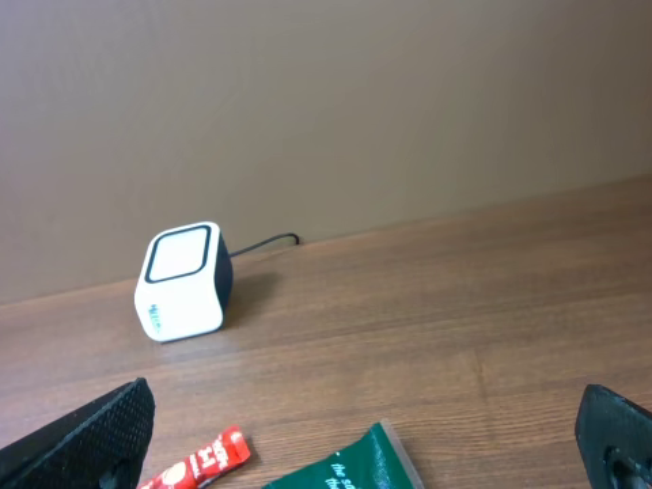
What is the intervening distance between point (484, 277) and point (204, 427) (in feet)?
0.97

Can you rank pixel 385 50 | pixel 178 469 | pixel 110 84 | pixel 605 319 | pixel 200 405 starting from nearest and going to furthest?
pixel 178 469
pixel 605 319
pixel 200 405
pixel 385 50
pixel 110 84

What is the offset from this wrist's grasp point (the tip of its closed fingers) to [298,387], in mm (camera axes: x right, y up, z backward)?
(-31, -86, -281)

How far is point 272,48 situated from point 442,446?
1.516 feet

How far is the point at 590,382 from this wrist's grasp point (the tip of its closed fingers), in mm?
277

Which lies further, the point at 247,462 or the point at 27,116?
the point at 27,116

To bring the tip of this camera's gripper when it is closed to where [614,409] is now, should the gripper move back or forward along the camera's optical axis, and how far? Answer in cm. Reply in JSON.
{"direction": "back", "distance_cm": 1.8}

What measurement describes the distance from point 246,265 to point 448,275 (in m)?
0.29

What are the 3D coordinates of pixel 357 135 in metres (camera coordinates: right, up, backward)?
(0.043, 0.141, -0.567)

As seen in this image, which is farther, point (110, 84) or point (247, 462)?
point (110, 84)

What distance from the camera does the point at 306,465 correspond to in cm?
30.5

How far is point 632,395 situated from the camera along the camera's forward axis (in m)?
0.28

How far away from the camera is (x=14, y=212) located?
0.66 meters

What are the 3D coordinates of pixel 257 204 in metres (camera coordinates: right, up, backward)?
(-0.093, 0.056, -0.622)

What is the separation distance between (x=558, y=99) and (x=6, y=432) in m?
0.69

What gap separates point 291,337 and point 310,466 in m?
0.17

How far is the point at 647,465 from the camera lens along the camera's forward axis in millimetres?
68

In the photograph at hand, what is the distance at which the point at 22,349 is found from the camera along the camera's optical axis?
1.881 feet

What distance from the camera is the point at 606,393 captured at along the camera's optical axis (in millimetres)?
81

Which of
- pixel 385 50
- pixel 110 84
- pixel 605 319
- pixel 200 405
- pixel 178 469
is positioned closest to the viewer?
pixel 178 469

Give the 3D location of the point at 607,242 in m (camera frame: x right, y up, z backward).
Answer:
(0.301, 0.002, -0.443)

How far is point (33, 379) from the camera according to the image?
1.650 ft

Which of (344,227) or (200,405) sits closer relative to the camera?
(200,405)

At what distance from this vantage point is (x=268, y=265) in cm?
60.6

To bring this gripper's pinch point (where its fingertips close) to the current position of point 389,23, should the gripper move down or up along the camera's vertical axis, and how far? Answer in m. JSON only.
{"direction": "up", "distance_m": 0.291}

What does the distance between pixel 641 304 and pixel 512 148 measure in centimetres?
27.5

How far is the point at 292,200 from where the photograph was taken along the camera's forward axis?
616 millimetres
